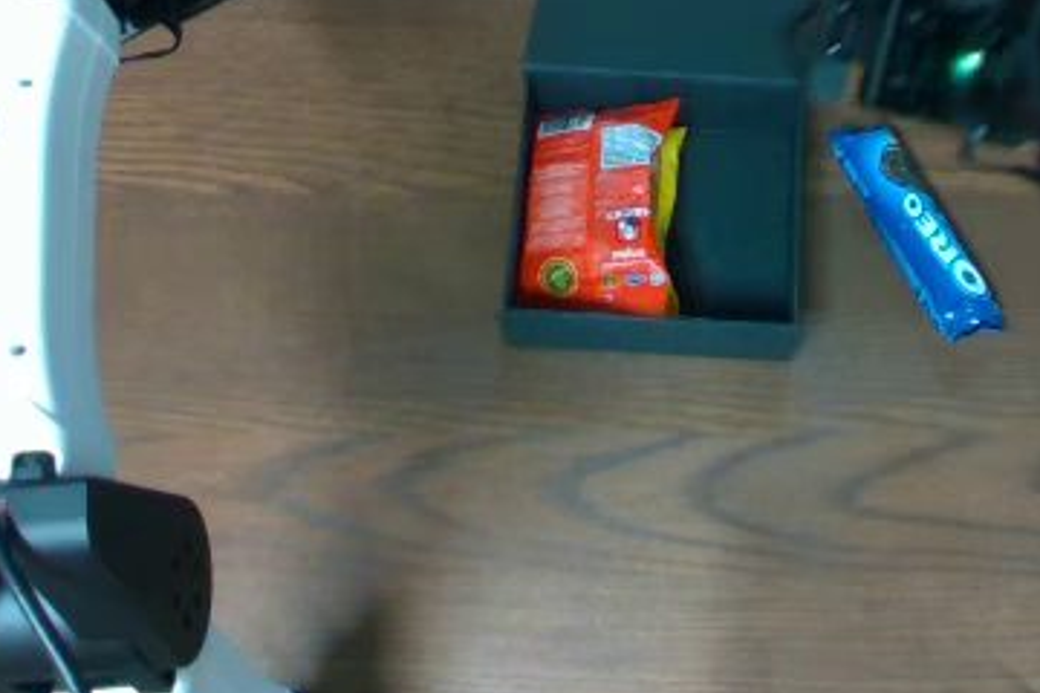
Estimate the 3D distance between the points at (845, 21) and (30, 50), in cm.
36.1
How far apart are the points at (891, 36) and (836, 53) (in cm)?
2.9
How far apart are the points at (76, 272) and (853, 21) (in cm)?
36.9
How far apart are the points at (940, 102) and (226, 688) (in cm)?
43.0
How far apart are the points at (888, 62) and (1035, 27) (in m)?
0.076
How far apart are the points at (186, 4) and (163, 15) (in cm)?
1.2
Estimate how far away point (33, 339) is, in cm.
42.8
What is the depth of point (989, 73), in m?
0.596
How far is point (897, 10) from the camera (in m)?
0.629
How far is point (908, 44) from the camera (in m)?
0.636
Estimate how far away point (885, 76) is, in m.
0.635
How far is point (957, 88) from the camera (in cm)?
62.0
